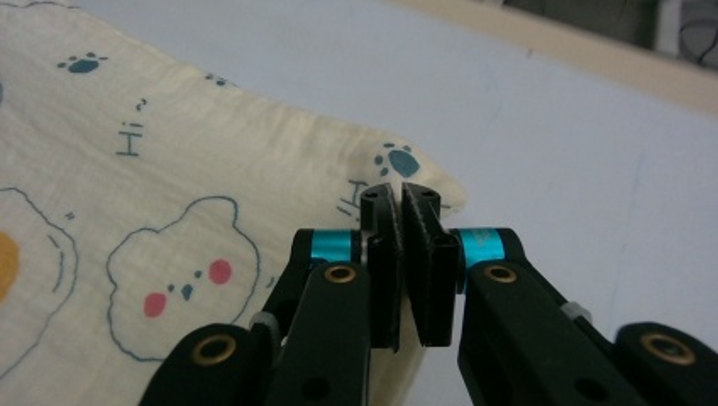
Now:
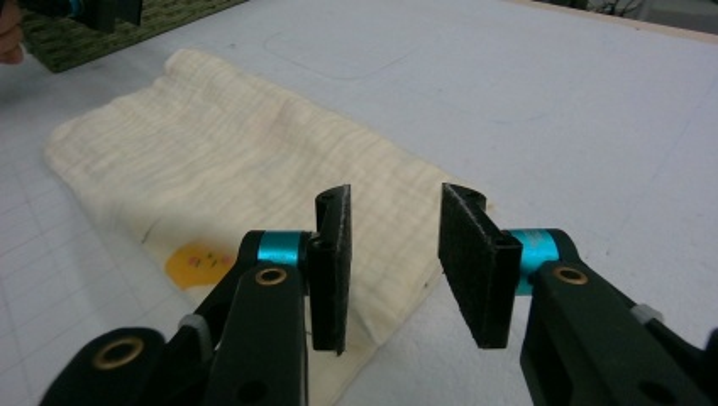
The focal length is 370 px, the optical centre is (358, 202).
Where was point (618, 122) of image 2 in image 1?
hidden
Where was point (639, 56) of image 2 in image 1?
[535, 121]
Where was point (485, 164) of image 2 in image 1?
out of view
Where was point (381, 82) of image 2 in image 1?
[105, 217]
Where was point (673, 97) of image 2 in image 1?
[586, 225]
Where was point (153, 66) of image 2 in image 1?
out of view
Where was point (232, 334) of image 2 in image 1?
on the gripper
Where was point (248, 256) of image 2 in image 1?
on the gripper
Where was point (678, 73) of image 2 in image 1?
[588, 163]
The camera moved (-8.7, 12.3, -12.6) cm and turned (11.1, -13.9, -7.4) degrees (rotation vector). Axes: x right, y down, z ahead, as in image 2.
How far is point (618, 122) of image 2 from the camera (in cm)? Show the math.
In image 1: hidden, so can't triangulate
Estimated depth ≈ 23.5 cm
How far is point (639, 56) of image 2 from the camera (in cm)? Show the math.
In image 1: (535, 121)
Lens distortion: small
Corrected for the turn = (535, 121) rotated by (-11.1, 13.9, 7.4) degrees = (664, 220)
Parallax in y = 220 - 56 = 164 px
Pixels from centre = 220 - 202 = 18 px
Depth = (focal length × move down - pixels from centre × move ahead) / parallax = (370 × 12.3 - 18 × (-12.6)) / 164 = (4551 - (-226.8)) / 164 = 4777.8 / 164 = 29.1 cm
